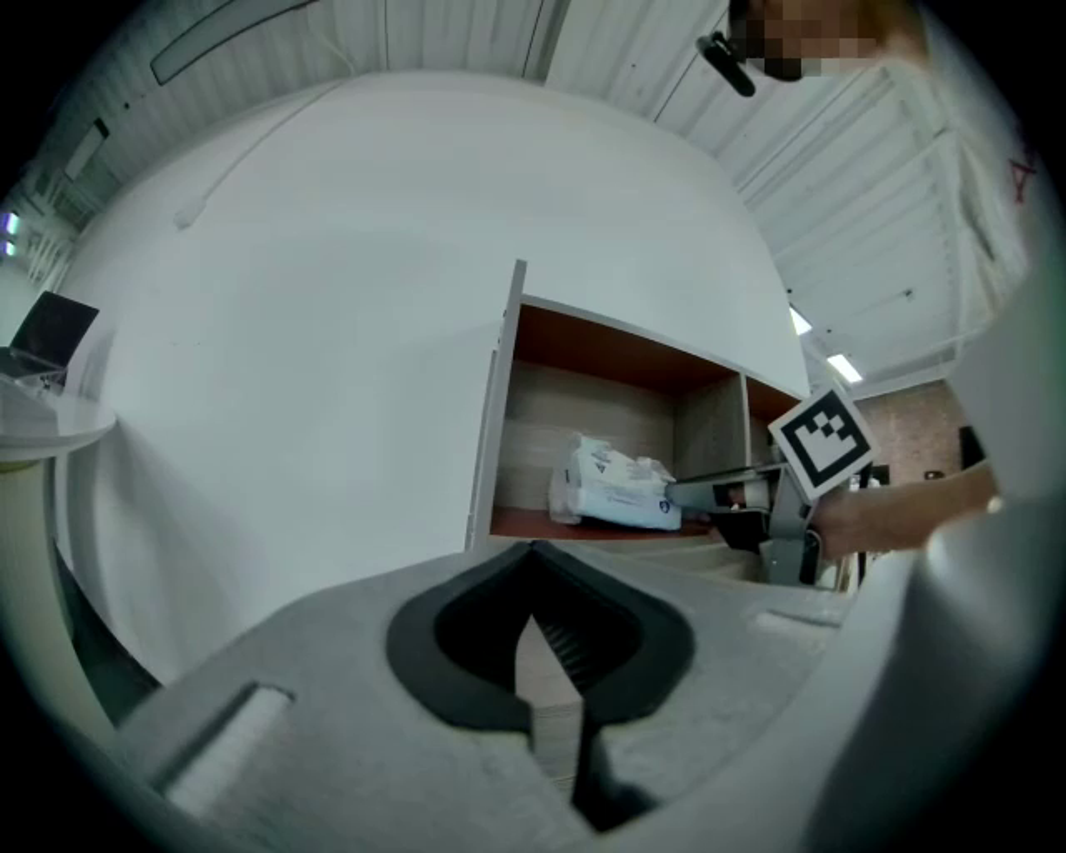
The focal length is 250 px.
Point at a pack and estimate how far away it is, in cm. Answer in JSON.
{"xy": [613, 483], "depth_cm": 23.0}
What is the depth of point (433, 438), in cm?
31.4
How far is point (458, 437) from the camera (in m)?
0.322
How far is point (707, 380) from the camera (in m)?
0.317
